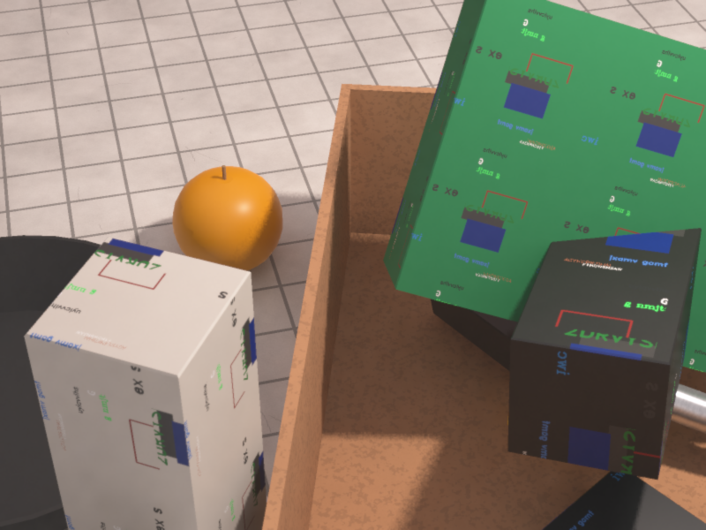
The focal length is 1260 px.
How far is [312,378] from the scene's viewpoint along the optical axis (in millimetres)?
661

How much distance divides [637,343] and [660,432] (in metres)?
0.045

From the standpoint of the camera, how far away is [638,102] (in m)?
0.658

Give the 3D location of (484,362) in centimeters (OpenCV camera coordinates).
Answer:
(8.2, 6.1, 78.3)

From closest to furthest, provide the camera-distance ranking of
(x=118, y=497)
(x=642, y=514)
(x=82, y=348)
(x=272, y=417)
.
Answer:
(x=82, y=348), (x=118, y=497), (x=642, y=514), (x=272, y=417)

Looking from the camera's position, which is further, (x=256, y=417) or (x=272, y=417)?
(x=272, y=417)

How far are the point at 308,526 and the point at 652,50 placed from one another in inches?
12.24

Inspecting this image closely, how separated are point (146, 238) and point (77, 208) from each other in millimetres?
65

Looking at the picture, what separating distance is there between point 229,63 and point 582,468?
0.509 meters

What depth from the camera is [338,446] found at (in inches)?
28.73

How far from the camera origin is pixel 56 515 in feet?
2.137

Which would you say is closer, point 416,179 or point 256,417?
point 256,417

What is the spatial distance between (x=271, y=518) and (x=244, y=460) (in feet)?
0.104

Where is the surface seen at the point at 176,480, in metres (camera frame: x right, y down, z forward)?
(-0.071, 0.086, 0.506)

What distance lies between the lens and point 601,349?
0.590 metres

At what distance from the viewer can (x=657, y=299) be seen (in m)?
0.623

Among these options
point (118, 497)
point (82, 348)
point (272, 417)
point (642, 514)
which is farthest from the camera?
point (272, 417)

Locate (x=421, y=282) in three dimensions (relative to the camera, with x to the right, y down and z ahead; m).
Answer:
(0.036, 0.009, 0.672)

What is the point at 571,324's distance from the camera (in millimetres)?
608

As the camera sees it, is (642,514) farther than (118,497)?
Yes

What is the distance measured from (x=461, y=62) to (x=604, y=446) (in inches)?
8.25

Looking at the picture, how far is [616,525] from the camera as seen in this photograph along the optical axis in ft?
2.133

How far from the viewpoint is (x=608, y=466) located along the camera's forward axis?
0.621 meters
